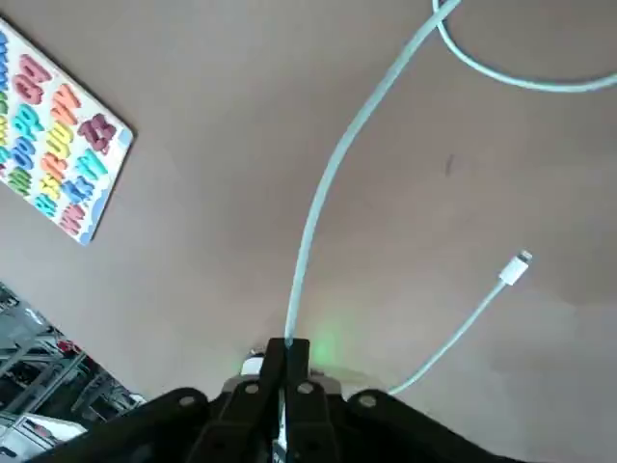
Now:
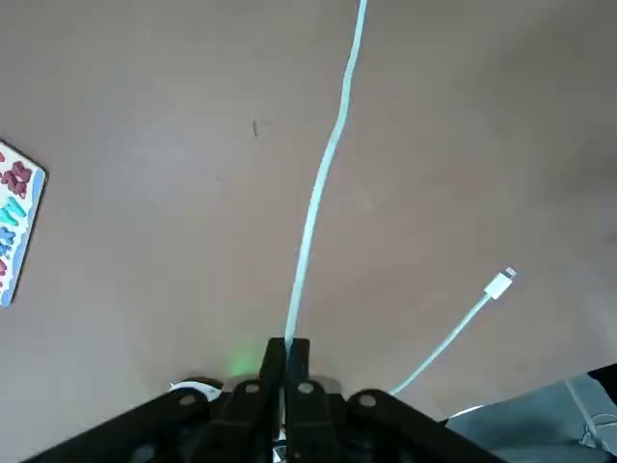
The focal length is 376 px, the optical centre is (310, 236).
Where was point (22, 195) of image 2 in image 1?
[104, 151]
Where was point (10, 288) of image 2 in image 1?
[89, 232]
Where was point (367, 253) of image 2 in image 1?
[533, 331]
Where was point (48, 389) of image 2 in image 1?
[126, 315]
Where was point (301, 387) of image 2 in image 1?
on the gripper
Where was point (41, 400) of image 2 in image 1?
[120, 320]
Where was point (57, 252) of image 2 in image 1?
[142, 216]
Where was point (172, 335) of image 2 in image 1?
[262, 320]
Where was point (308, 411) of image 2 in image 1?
on the gripper
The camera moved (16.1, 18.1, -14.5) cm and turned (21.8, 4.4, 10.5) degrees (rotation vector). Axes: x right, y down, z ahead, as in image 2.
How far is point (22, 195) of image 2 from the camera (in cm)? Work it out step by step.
In image 1: (104, 151)
Lens distortion: small
With the camera's turn undone = (104, 151) rotated by (-21.8, -4.4, -10.5) degrees = (64, 339)
Disparity in y = 339 - 195 = 144 px
Pixels from centre = 339 - 236 = 103 px
Depth = (focal length · move down - pixels from centre · move ahead) / disparity = (376 · 18.1 - 103 · (-14.5)) / 144 = (6805.6 - (-1493.5)) / 144 = 8299.1 / 144 = 57.6 cm
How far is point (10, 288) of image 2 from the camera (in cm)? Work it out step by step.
In image 1: (89, 232)
Lens distortion: small
With the camera's turn undone = (89, 232) rotated by (-21.8, -4.4, -10.5) degrees = (41, 437)
Disparity in y = 437 - 288 = 149 px
Pixels from centre = 437 - 236 = 201 px
Depth = (focal length · move down - pixels from centre · move ahead) / disparity = (376 · 18.1 - 201 · (-14.5)) / 149 = (6805.6 - (-2914.5)) / 149 = 9720.1 / 149 = 65.2 cm
